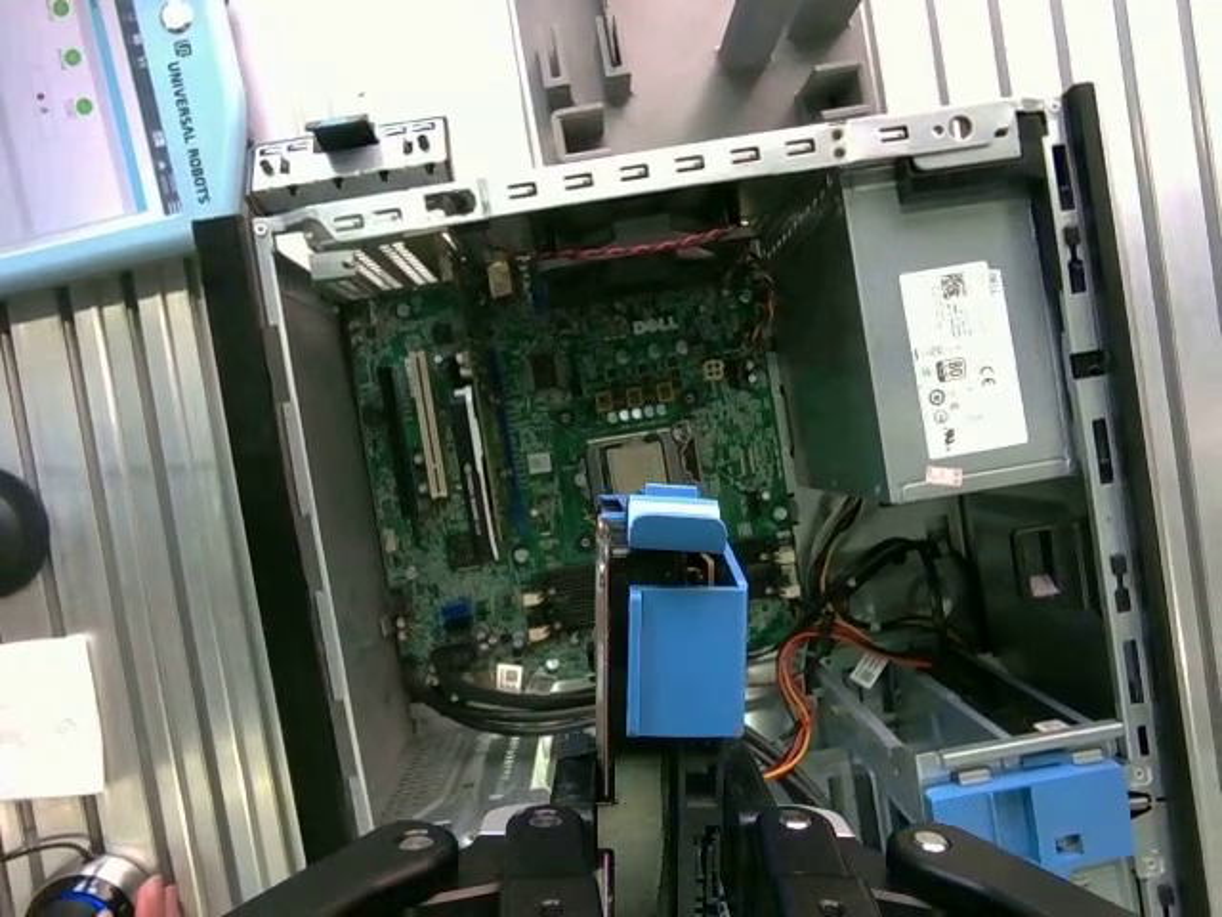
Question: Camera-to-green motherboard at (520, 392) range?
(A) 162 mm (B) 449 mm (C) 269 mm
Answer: B

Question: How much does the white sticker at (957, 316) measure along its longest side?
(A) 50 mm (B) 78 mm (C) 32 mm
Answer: B

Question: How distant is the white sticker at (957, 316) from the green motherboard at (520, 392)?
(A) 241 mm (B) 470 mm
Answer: A

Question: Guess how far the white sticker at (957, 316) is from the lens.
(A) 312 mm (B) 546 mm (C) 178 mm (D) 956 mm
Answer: A

